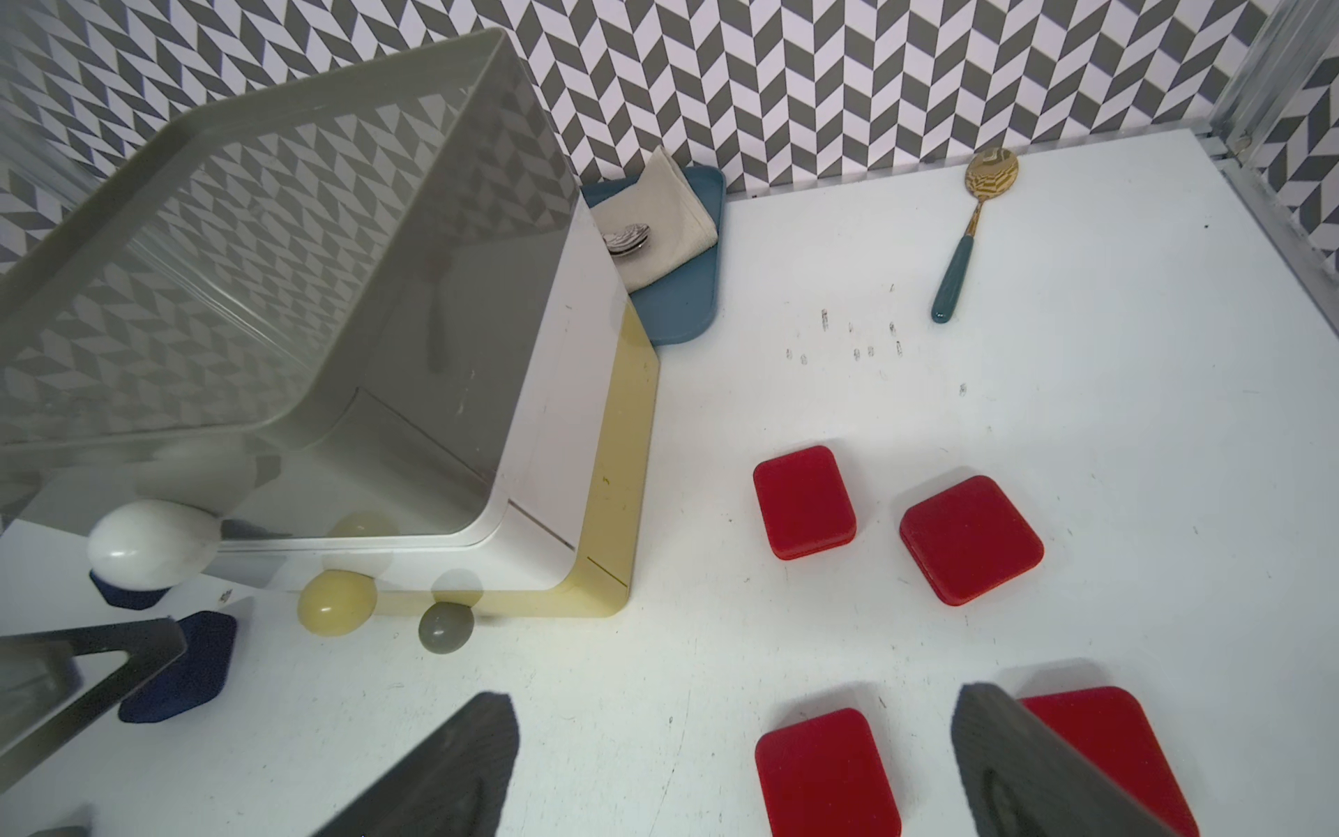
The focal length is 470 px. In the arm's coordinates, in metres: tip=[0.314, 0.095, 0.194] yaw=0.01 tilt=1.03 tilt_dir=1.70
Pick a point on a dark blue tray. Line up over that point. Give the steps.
Dark blue tray: at (681, 289)
Going straight down, the gripper lands at: (770, 734)
Gap right in the picture ≈ -0.059 m
Gap up in the picture ≈ 0.323 m
Picture right, in the arm's axes = (cos(yaw), sin(yaw)) = (cos(0.01), sin(0.01)) = (1.000, 0.010)
Picture up, in the arm's axes = (-sin(yaw), cos(yaw)) = (-0.010, 1.000)
Move = gap right × picture right + gap up × picture up = -0.059 × (1.000, 0.010) + 0.323 × (-0.010, 1.000) = (-0.062, 0.322) m
Goal = tip + move = (0.314, 0.095) + (-0.062, 0.322) = (0.252, 0.417) m
Distance to move = √((-0.062)² + 0.322²) = 0.328 m
Lined up before moving (within 0.02 m)? 0.328 ≥ 0.02, so no
